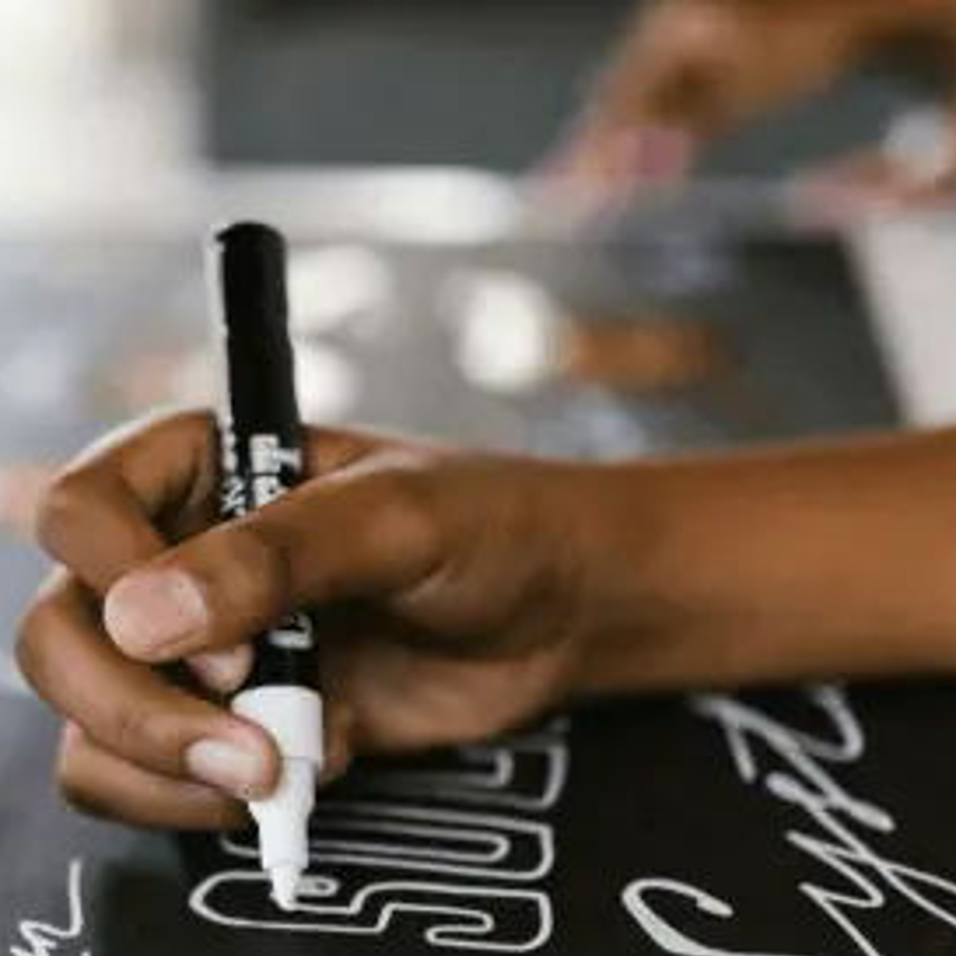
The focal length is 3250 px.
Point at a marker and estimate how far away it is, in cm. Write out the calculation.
Pixel: (246, 492)
Edge pixels: (239, 225), (288, 905)
Span in the image = sqrt((288 - 239)^2 + (905 - 225)^2) = 682 px
Real span ≈ 13.2 cm
Depth = focal length * real span / span in the image = 3250 * 13.2 / 682 = 62.9 cm
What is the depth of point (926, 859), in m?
0.597
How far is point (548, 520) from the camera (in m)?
0.649
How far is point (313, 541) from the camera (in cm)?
59.8
